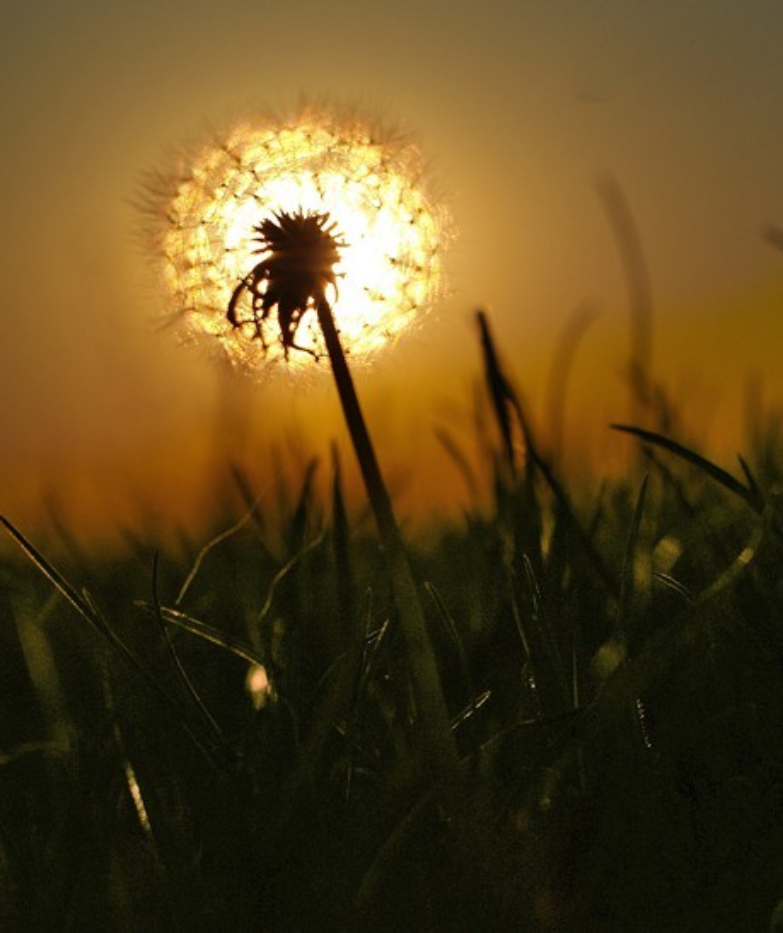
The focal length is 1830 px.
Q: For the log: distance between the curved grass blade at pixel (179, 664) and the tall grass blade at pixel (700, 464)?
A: 8.1cm.
